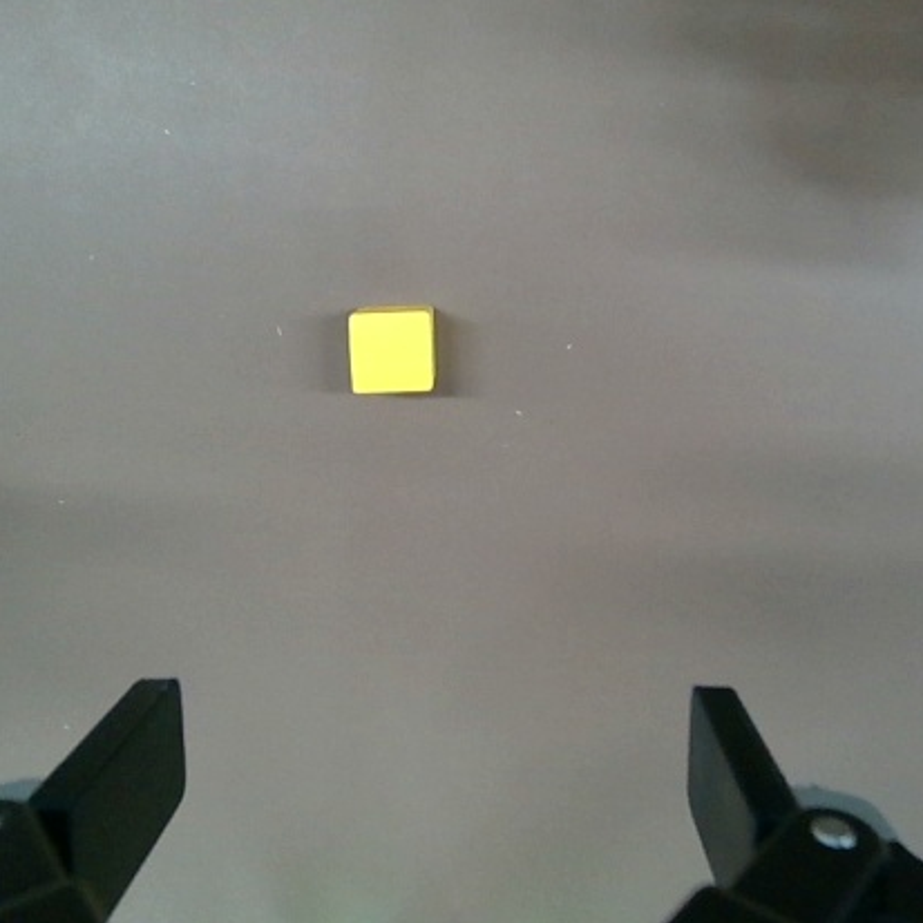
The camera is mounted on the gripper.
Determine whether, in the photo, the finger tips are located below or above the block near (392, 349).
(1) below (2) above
1
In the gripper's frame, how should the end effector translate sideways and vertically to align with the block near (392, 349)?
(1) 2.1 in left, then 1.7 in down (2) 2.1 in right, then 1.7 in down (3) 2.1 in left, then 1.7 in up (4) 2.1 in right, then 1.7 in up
3
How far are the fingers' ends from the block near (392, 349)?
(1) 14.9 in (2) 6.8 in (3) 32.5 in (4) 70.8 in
1
